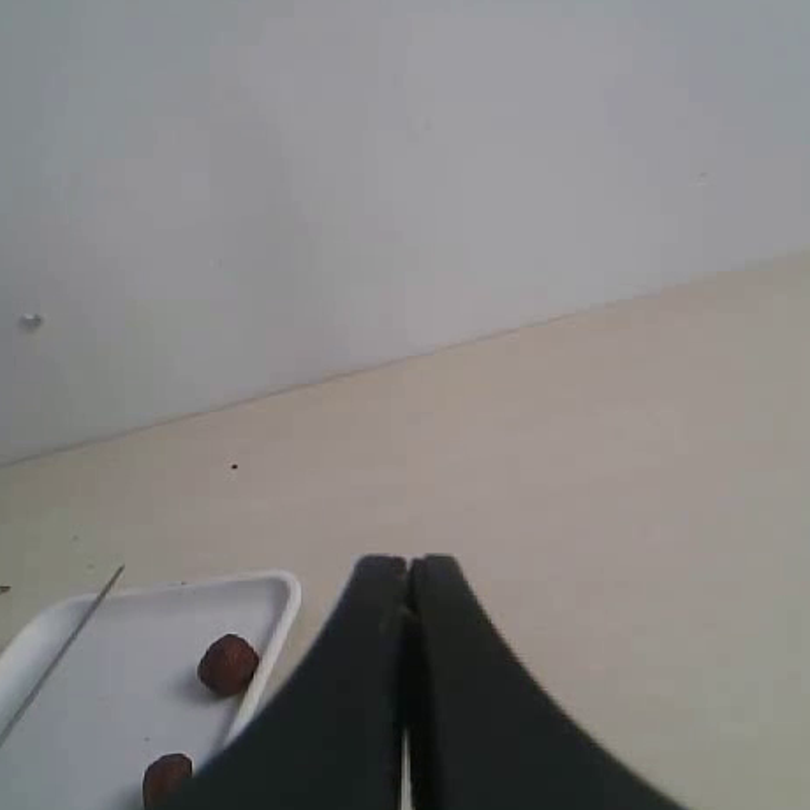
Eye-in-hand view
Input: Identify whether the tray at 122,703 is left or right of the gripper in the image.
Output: left
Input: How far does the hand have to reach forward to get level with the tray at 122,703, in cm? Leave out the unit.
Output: 26.1
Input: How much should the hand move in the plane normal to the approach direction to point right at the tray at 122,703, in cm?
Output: left by 14.0; down by 23.9
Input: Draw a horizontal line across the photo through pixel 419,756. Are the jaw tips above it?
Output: yes
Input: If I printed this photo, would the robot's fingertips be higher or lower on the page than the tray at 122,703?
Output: higher
